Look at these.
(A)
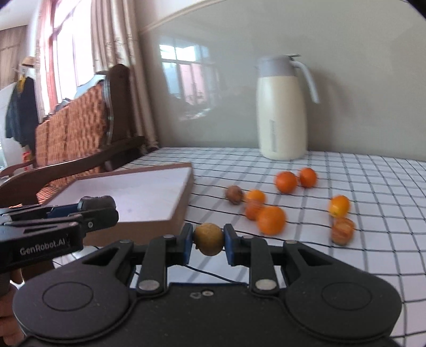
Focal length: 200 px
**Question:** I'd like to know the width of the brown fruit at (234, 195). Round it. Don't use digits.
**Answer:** three centimetres

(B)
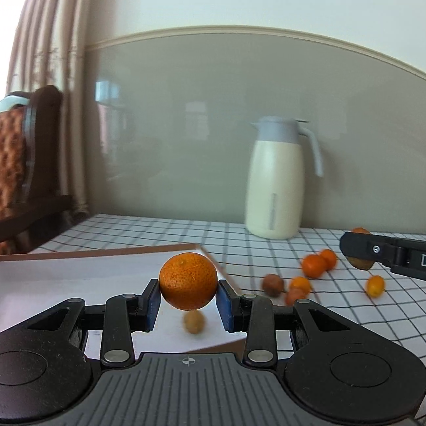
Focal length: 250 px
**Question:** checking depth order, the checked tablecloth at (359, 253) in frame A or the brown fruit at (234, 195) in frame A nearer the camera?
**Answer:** the checked tablecloth

